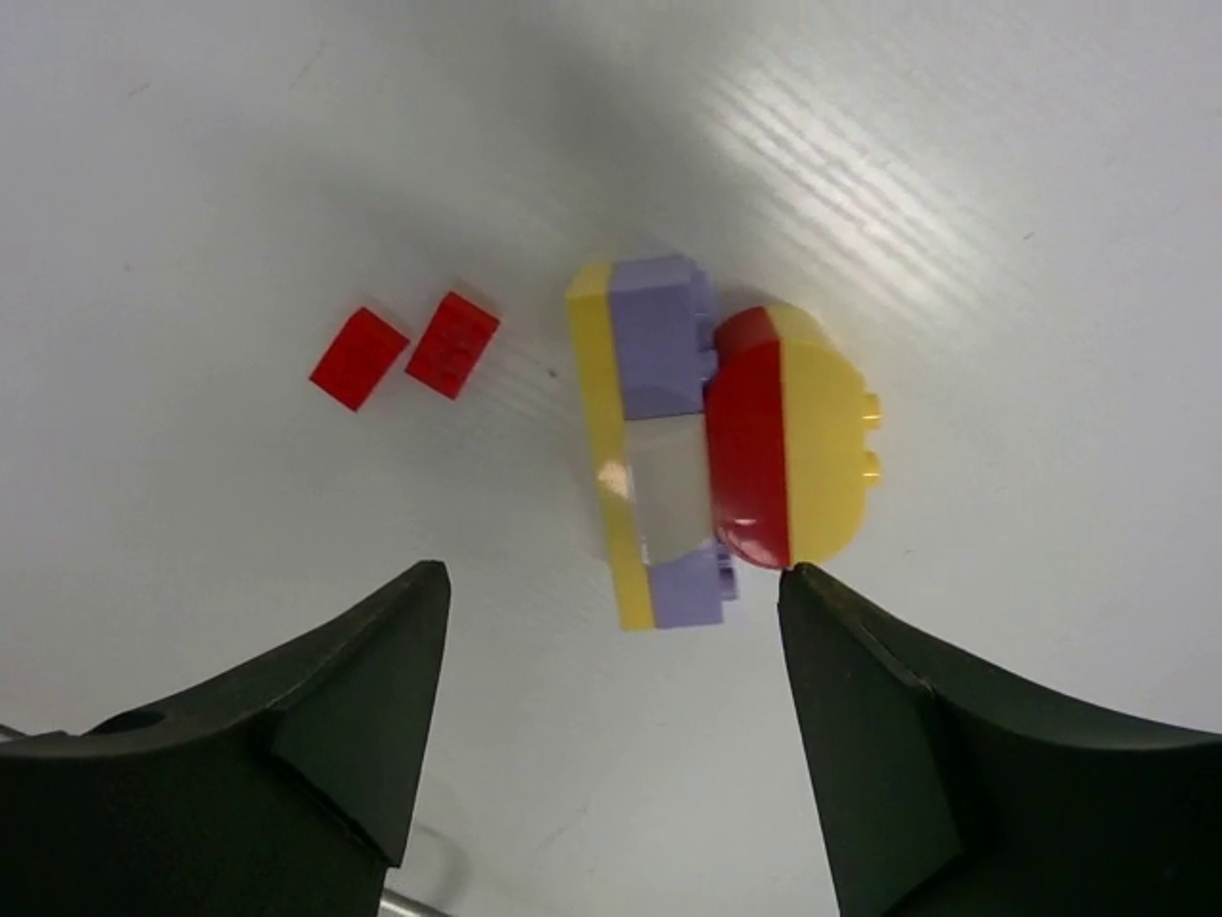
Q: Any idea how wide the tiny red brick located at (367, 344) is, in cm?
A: Roughly 1.5 cm.
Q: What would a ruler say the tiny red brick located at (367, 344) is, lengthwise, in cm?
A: Roughly 2.5 cm.
